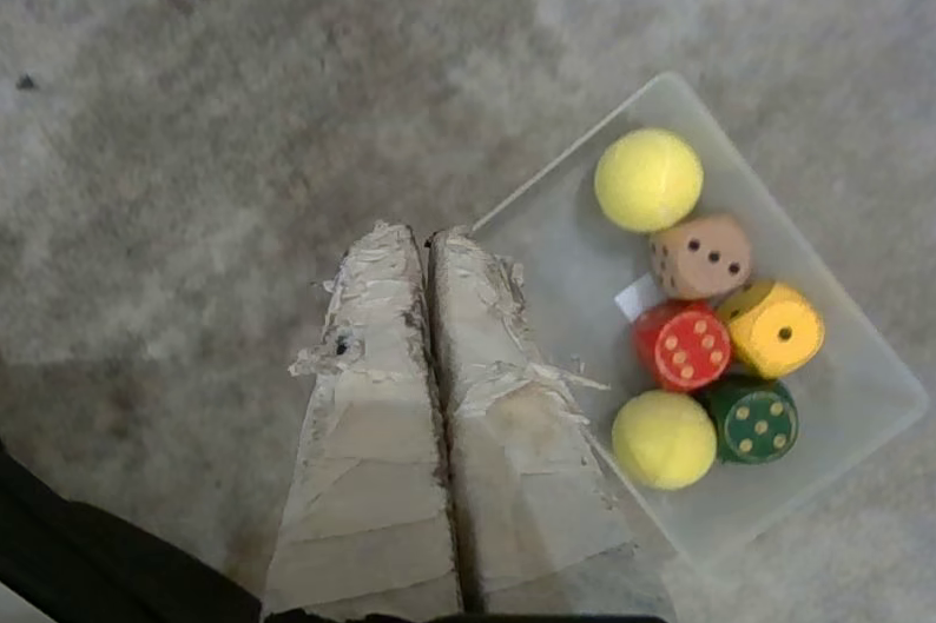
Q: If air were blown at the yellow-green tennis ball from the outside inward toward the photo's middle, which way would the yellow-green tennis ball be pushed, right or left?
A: left
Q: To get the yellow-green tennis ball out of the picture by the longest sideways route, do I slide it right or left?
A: left
